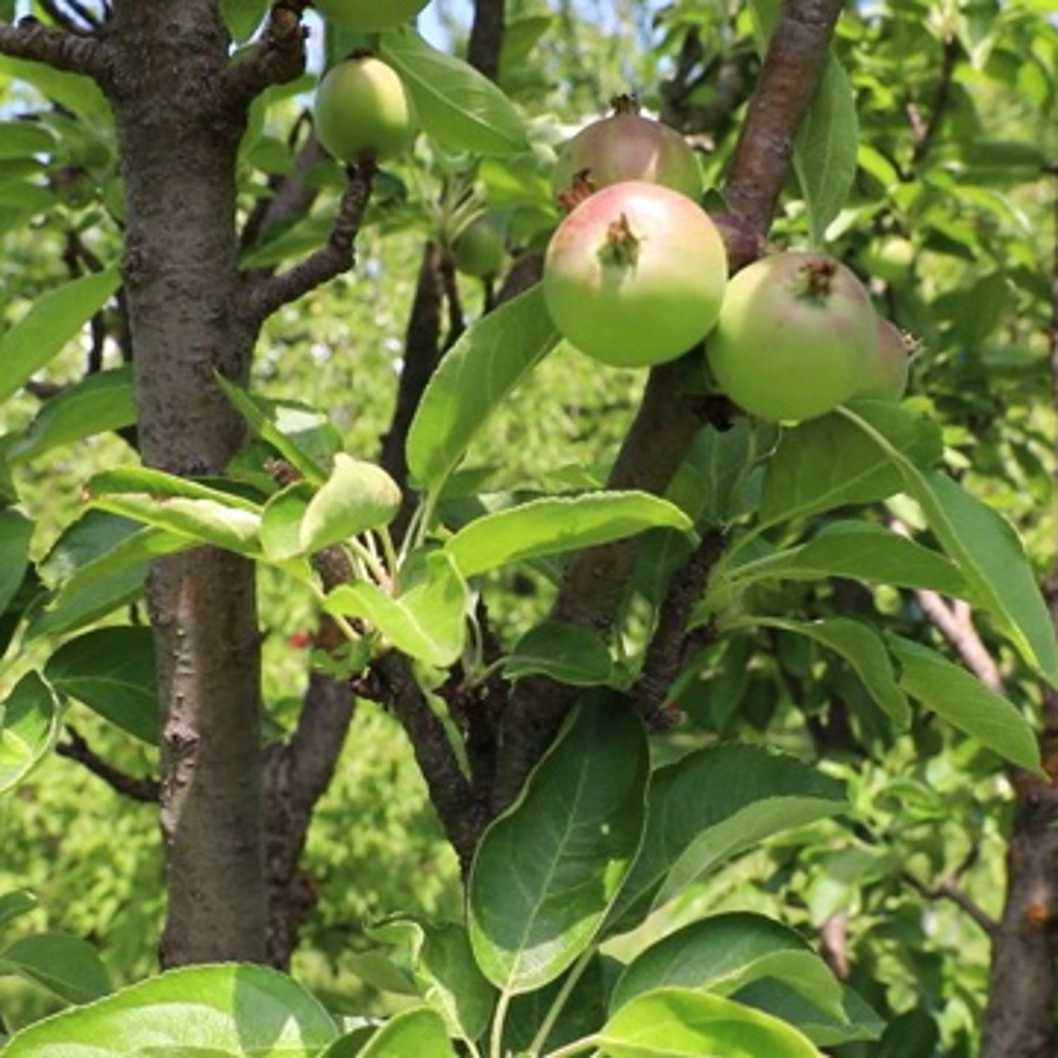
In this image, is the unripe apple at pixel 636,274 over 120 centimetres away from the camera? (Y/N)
N
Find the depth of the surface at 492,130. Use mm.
Somewhere near 704 millimetres.
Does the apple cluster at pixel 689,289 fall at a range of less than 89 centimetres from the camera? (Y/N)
Y
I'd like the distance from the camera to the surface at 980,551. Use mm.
568 millimetres from the camera.
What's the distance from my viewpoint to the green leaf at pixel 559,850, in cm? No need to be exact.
Estimated at 63 centimetres.
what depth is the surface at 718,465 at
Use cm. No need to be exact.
It's roughly 67 centimetres from the lens.
